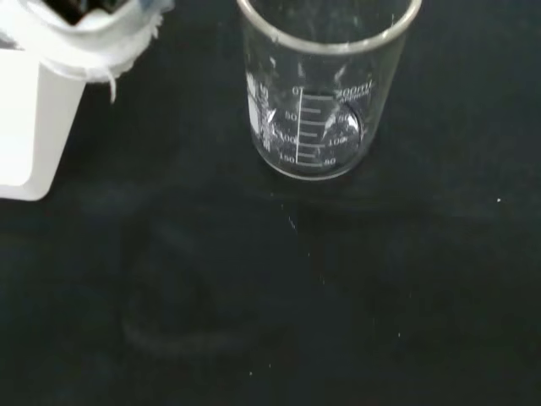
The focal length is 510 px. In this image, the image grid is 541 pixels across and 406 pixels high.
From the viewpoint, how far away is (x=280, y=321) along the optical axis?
8.92 inches

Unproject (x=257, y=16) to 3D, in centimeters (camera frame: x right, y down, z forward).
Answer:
(-0.5, -6.4, 17.7)

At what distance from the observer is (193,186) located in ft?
0.839

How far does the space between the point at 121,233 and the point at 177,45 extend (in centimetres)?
11.7

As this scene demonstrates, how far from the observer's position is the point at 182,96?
279 millimetres

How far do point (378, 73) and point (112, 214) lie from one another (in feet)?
0.458

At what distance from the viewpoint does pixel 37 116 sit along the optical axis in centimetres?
23.5

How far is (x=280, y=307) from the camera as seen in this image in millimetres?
229

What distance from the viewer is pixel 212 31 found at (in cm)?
30.0

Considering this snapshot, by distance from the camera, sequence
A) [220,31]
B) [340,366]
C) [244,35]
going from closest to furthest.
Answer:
[244,35]
[340,366]
[220,31]

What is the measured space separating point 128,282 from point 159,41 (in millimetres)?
142

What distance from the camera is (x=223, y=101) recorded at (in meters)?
0.278

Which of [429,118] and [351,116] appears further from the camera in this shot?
[429,118]

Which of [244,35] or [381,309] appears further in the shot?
[381,309]

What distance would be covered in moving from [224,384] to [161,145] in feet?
0.401

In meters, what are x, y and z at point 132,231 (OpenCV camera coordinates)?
(-0.067, 0.013, 0.245)

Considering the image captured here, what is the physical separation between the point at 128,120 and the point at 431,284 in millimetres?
172

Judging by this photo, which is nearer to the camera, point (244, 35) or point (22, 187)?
point (244, 35)

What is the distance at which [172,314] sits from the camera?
0.228 meters

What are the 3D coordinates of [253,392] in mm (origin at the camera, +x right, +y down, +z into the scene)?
(-8, 78, 214)

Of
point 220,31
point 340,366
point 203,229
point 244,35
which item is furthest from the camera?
point 220,31

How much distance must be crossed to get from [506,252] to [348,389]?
9.8 cm

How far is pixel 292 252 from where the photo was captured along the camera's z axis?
0.789 ft
